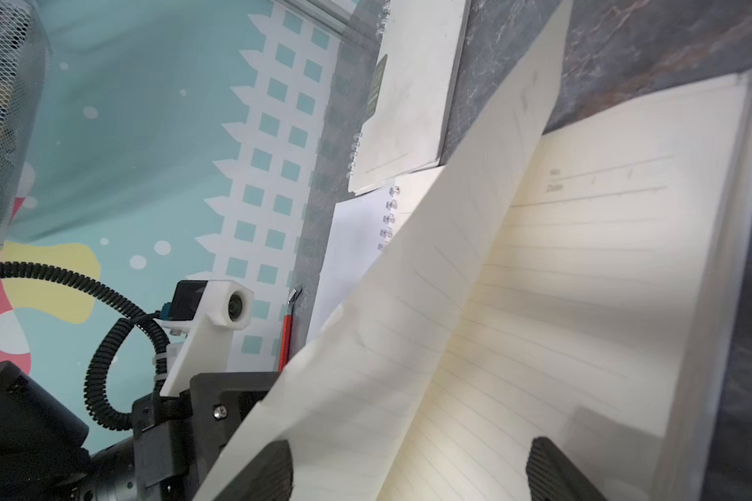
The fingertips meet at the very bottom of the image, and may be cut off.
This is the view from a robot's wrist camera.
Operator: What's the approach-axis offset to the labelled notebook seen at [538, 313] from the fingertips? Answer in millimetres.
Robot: About 45 millimeters.
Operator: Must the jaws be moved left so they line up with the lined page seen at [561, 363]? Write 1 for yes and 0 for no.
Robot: 0
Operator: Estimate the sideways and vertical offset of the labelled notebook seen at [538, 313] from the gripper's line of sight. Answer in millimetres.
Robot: Right 49 millimeters, up 21 millimeters.
